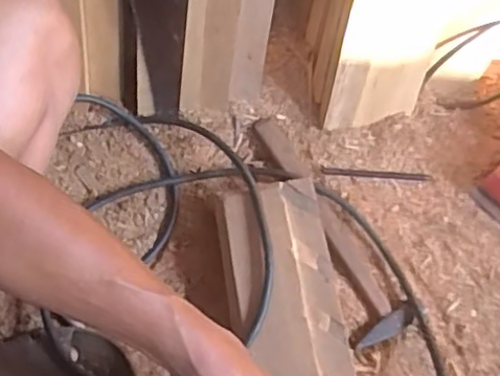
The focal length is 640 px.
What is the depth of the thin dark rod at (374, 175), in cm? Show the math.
Edge pixels: (319, 171), (430, 178)
Actual size ≈ 13.6 cm
Apparent size = √((430 − 319)² + (178 − 171)²) = 111 px
Distance = focal length × actual size / apparent size = 640 × 13.6 / 111 = 78.4 cm
